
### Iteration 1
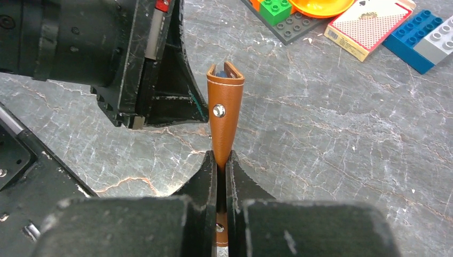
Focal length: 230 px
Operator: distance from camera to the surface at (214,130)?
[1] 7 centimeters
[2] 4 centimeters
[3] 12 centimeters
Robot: 3

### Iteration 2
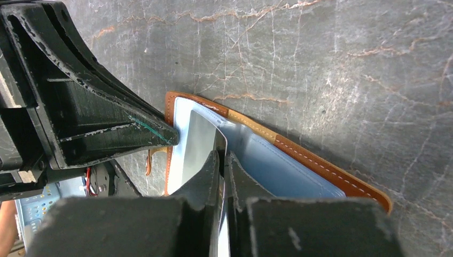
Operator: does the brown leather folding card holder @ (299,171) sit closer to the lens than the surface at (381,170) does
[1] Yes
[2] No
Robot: 2
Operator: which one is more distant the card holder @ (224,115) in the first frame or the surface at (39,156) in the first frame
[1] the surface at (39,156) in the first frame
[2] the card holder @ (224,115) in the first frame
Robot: 1
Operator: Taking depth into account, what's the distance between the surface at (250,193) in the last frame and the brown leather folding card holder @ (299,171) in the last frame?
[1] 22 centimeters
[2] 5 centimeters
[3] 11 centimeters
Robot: 2
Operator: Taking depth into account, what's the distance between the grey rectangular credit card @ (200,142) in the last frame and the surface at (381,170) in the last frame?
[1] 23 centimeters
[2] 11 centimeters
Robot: 2
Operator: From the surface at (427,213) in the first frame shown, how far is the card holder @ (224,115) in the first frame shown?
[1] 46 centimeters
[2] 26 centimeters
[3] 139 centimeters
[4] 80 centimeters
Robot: 2
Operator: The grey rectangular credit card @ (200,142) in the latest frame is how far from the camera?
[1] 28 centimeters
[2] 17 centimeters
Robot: 2
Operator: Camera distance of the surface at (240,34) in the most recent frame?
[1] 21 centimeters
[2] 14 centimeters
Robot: 2
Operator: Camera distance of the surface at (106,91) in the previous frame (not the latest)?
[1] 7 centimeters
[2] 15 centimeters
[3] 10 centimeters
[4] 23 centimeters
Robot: 2
